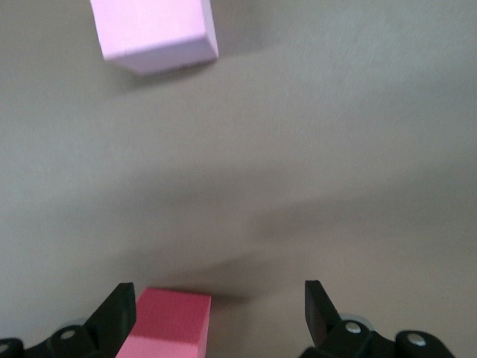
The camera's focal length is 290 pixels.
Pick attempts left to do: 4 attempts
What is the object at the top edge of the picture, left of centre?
It is a pale pink block.
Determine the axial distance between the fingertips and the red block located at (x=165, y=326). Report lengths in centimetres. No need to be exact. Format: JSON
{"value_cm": 4}
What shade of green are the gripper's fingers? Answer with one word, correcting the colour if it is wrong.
Black
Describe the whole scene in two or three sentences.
Two blocks rest on a plain greyish surface, a pale pink one at the top and a reddish-pink one at the bottom. The two black fingers of a gripper reach in from the bottom corners, and soft shadows fall across the surface.
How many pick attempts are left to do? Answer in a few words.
4 attempts
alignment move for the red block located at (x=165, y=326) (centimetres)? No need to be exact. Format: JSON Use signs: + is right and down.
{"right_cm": -4, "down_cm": 5}
